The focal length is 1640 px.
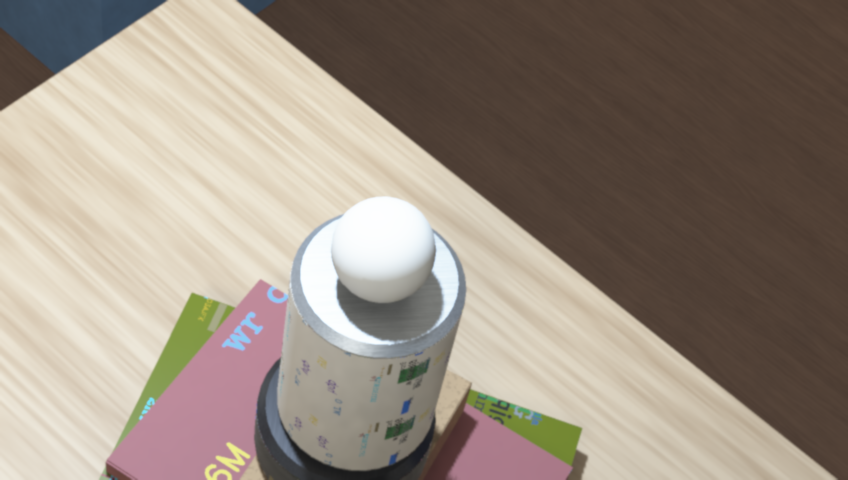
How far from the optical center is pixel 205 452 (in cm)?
82.1

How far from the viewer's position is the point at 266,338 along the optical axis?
0.863m

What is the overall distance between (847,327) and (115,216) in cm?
138.5

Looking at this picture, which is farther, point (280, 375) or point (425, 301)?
point (280, 375)

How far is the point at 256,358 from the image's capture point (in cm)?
85.5

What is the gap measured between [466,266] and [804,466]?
8.64 inches

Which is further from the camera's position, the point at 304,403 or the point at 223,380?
the point at 223,380

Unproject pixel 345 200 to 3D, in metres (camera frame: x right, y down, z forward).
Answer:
(-0.046, -0.023, 0.964)

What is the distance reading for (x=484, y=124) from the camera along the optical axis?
87.65 inches

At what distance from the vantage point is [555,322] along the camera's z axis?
93.4 cm

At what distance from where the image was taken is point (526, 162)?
7.213ft

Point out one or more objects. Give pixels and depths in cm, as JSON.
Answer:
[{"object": "ball", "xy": [383, 250], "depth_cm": 64.3}]

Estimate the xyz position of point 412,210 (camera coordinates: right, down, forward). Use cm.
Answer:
(-0.5, -1.2, 65.7)

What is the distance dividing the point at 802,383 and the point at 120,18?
96.2 cm

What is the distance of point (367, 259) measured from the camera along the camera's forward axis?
0.644 m

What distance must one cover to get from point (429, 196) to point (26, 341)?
0.249 m

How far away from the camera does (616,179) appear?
2.202 meters

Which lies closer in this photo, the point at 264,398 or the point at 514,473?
the point at 264,398
